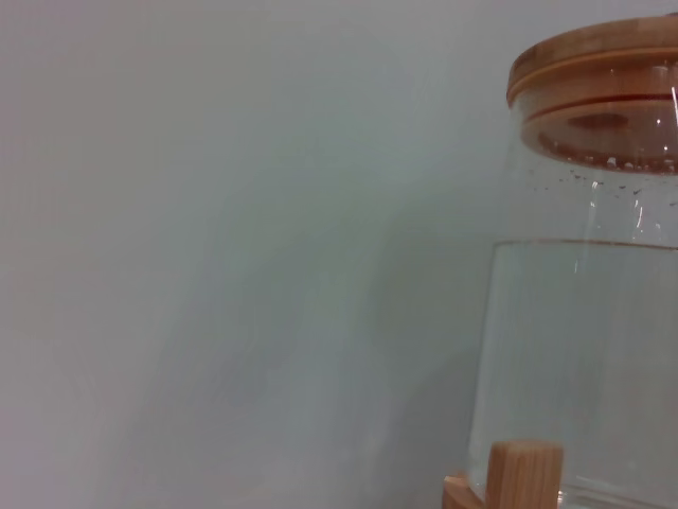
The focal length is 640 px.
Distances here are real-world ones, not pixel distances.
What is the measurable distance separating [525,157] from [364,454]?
230mm

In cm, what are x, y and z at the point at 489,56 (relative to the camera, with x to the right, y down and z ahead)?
(11.0, -14.0, 45.4)

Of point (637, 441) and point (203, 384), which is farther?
point (203, 384)

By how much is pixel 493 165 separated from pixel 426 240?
0.071 m

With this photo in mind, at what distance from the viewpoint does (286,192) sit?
430 mm

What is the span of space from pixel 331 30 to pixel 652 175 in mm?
240

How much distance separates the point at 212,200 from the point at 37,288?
0.395ft

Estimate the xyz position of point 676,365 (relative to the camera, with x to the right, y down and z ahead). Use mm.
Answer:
(150, 47, 284)

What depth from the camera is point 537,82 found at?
0.302 m

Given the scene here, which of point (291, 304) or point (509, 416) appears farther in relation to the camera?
point (291, 304)

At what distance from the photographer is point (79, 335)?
40.9cm

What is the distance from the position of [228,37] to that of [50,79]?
0.115 metres

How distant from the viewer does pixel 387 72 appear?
443 millimetres

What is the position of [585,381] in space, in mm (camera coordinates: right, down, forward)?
(113, 55, 291)

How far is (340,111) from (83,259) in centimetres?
19.3

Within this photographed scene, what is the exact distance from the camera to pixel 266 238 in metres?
0.428

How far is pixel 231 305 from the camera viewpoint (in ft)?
1.391

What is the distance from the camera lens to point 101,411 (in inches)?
16.18

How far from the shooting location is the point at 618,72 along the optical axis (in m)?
0.270

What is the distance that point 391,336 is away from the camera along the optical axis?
0.442 metres

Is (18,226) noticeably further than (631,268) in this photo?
Yes
